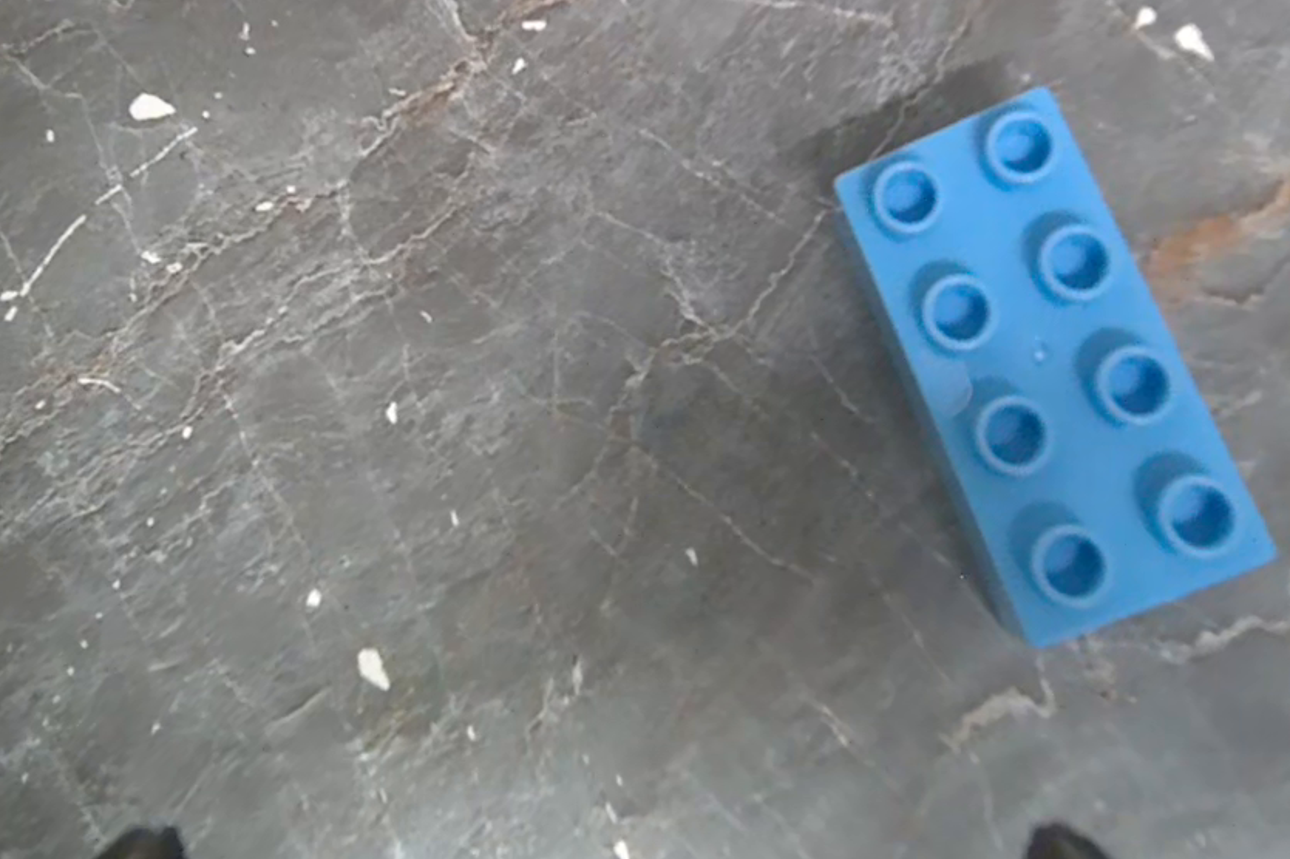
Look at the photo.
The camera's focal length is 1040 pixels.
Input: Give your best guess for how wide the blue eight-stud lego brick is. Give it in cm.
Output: 3.3
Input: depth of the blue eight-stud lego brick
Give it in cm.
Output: 13.6
